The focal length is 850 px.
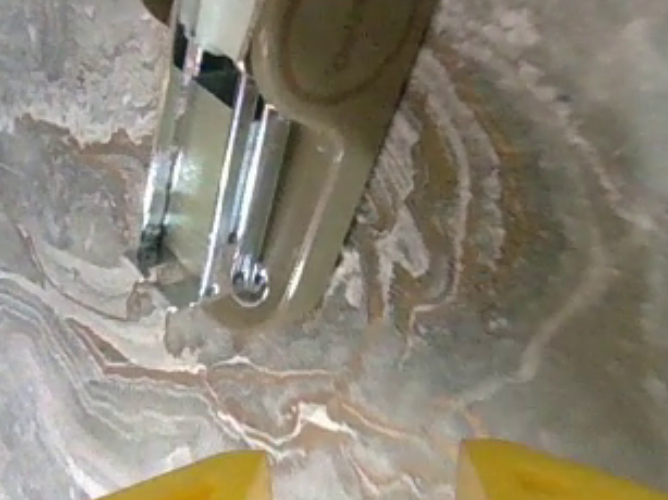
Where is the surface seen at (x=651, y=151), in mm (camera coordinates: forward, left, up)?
(86, -33, 10)

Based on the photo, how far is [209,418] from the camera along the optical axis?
14.8 cm

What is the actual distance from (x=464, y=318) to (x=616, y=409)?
0.021 meters

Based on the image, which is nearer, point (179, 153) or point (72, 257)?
point (179, 153)

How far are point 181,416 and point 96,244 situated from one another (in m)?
0.037

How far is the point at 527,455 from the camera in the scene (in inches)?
3.44

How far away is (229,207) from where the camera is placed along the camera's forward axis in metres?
0.111

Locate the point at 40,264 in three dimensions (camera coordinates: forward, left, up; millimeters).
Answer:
(181, 62, -3)

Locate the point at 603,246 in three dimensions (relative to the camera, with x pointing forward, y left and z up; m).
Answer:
(0.091, -0.029, 0.000)

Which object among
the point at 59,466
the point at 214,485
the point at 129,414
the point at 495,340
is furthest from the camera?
the point at 59,466

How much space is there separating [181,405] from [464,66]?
0.084 meters

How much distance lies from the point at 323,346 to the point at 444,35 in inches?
1.93

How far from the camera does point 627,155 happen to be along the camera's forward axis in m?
0.087

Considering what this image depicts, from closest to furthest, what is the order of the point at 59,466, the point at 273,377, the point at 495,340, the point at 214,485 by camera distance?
1. the point at 214,485
2. the point at 495,340
3. the point at 273,377
4. the point at 59,466

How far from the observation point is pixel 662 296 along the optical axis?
8.8cm

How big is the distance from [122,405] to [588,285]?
10.4 cm

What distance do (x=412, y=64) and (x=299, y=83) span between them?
0.018m

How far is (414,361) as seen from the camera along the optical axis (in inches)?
4.46

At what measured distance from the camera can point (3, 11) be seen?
0.175 metres

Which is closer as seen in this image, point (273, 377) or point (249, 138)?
point (249, 138)

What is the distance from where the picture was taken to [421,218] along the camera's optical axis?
10.8 cm

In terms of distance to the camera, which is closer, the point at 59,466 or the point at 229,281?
the point at 229,281

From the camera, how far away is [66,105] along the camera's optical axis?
163mm
